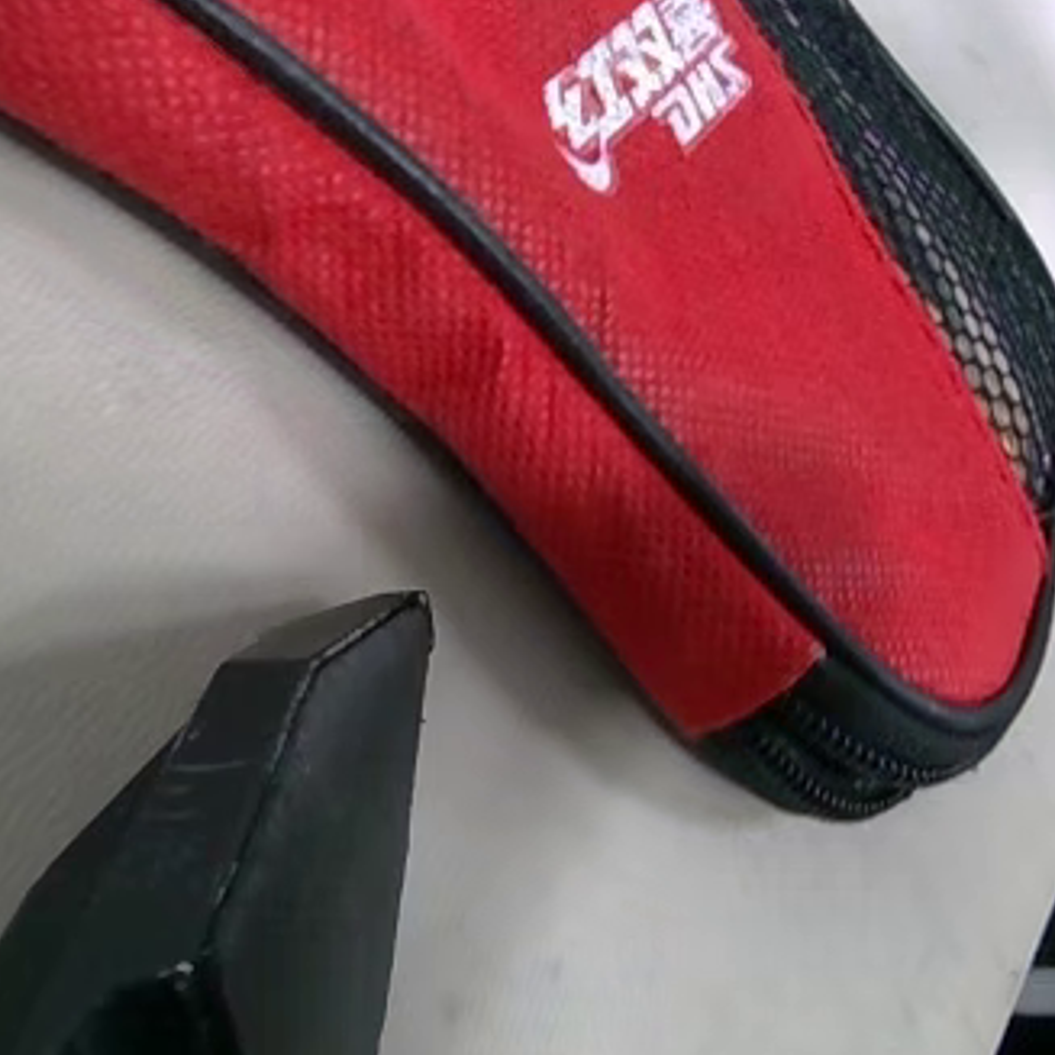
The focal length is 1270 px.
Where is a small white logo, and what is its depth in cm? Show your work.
Position in the image: (666, 69)
Edge pixels: (599, 40), (696, 143)
Span in the image = sqrt((696 - 599)^2 + (143 - 40)^2) = 141 px
True span ≈ 1.5 cm
Distance = focal length * true span / span in the image = 1270 * 1.5 / 141 = 13.5 cm
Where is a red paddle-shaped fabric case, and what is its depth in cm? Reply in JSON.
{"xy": [459, 20], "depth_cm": 11.1}
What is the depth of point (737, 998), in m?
0.13
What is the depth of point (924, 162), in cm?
18.5
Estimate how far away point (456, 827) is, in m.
0.11
